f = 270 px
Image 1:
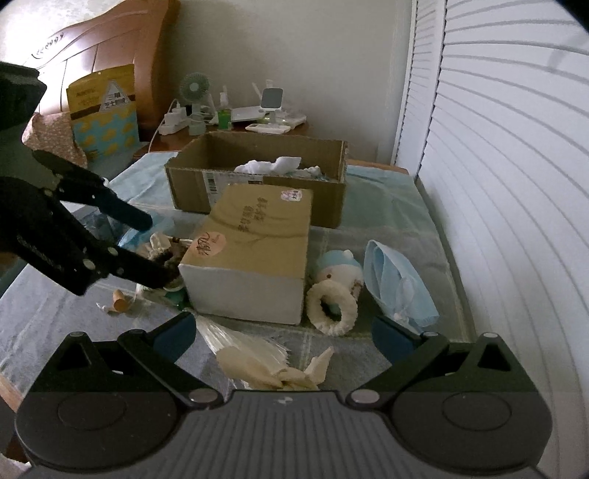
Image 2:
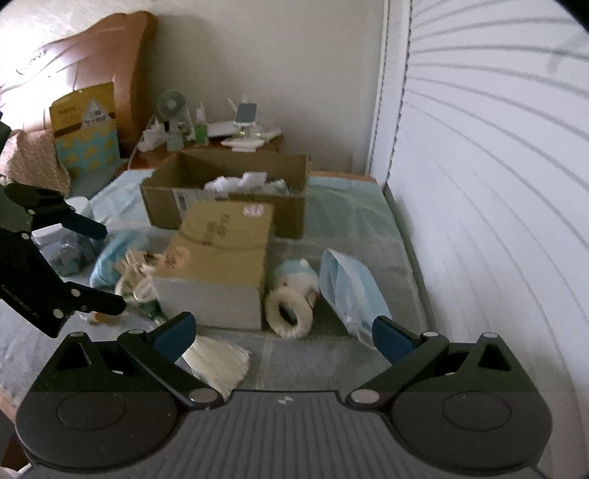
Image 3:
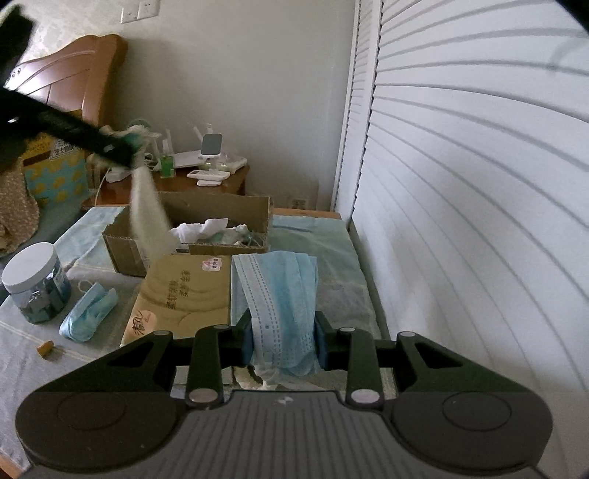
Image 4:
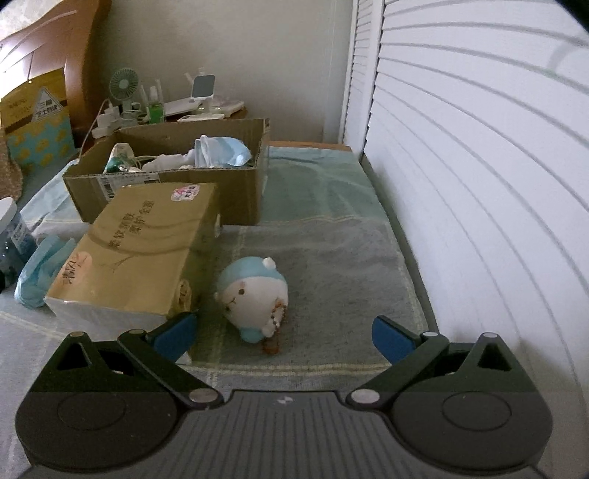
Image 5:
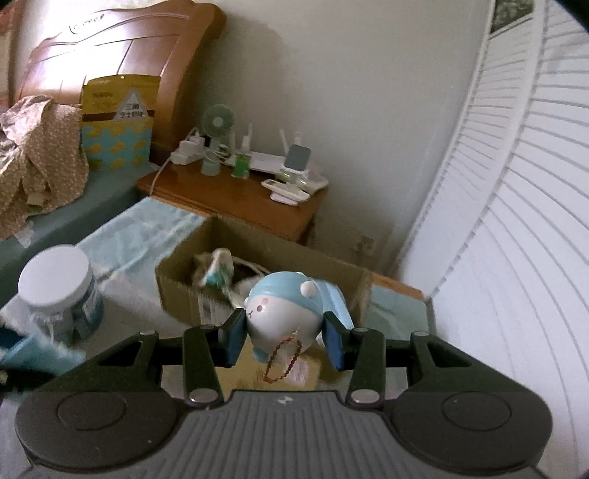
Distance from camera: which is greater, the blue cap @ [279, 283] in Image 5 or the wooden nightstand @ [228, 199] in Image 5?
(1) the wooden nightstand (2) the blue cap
(1)
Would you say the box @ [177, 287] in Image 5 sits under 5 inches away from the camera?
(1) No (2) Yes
(1)
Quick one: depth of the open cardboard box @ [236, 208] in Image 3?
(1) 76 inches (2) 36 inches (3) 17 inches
(3)
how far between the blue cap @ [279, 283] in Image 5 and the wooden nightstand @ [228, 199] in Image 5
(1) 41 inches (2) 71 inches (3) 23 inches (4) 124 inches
(3)
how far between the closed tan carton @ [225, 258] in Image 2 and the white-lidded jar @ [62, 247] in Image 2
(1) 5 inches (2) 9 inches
(2)
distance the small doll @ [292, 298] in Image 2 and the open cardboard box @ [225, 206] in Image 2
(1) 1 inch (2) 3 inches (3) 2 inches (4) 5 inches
(4)
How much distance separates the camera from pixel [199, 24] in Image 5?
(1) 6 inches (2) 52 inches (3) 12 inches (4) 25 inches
(4)
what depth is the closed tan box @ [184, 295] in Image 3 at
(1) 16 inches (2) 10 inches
(2)
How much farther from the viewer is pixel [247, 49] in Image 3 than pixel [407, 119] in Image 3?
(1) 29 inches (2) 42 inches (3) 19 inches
(3)
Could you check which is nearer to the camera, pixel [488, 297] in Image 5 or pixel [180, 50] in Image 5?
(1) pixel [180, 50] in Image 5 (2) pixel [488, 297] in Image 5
(2)
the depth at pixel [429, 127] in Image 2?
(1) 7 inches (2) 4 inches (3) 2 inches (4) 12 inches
(4)
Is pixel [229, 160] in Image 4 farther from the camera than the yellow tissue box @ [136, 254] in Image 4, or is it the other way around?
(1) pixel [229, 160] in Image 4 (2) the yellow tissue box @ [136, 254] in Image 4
(1)
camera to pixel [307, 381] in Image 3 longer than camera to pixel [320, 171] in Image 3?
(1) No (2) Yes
(1)
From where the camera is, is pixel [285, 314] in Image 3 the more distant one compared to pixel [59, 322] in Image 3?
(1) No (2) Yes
(1)
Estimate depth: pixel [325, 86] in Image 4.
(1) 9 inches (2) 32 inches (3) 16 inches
(2)
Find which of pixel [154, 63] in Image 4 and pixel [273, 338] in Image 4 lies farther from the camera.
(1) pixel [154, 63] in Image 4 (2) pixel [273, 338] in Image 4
(1)
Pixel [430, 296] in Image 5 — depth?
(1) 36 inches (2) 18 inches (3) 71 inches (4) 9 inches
(2)
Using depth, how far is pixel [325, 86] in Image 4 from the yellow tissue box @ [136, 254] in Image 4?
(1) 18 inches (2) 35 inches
(2)
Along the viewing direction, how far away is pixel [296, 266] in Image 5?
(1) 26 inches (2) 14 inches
(2)
